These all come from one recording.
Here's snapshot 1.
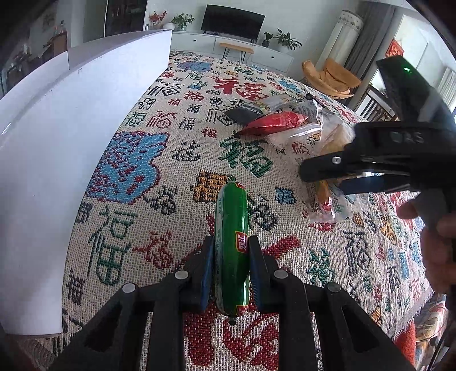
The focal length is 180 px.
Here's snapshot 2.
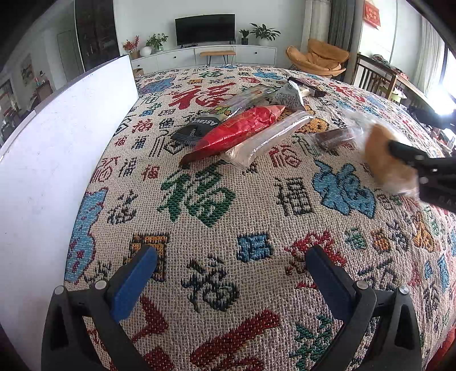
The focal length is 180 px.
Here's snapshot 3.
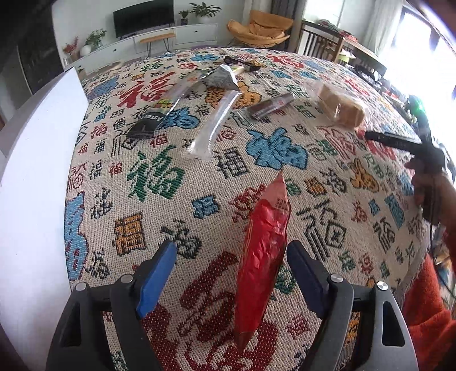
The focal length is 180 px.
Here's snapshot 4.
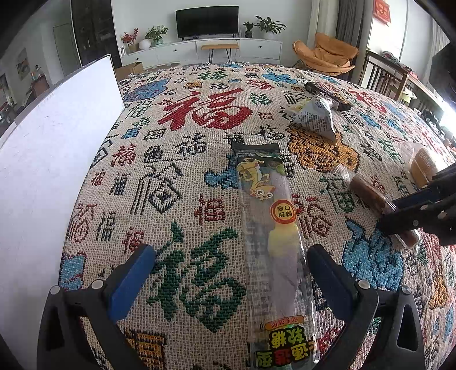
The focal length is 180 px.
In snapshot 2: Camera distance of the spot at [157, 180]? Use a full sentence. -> The distance from the camera to the spot at [157, 180] comes out to 0.150 m.
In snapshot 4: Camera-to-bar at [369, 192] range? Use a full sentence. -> The camera depth at the bar at [369, 192] is 0.125 m.
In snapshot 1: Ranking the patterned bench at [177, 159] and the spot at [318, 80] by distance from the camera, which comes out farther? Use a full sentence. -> Between the patterned bench at [177, 159] and the spot at [318, 80], the more distant from the lens is the spot at [318, 80].
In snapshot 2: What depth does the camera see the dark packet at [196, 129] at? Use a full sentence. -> From the look of it, the dark packet at [196, 129] is 0.176 m from the camera.
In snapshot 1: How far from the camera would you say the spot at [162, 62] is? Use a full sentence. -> The distance between the lens and the spot at [162, 62] is 0.263 m.
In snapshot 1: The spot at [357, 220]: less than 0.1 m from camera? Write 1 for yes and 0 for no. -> 0
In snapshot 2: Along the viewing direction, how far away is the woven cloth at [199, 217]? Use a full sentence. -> The z-distance from the camera to the woven cloth at [199, 217] is 0.129 m.
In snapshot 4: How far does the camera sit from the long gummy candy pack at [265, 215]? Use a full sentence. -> In camera coordinates, the long gummy candy pack at [265, 215] has a depth of 0.125 m.
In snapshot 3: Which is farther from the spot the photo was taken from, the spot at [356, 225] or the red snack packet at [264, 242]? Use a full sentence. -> Of the spot at [356, 225] and the red snack packet at [264, 242], the one sitting further away is the spot at [356, 225].
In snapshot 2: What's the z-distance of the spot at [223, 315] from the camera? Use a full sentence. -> The estimated depth of the spot at [223, 315] from the camera is 0.088 m.
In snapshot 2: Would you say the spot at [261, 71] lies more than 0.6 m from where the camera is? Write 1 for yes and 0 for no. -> 0
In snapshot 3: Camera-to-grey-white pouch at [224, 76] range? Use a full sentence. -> The camera depth at the grey-white pouch at [224, 76] is 0.232 m.
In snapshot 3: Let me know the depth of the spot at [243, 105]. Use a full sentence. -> Along the camera's viewing axis, the spot at [243, 105] is 0.237 m out.
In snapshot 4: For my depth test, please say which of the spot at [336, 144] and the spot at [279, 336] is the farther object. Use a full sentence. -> Of the spot at [336, 144] and the spot at [279, 336], the one sitting further away is the spot at [336, 144].
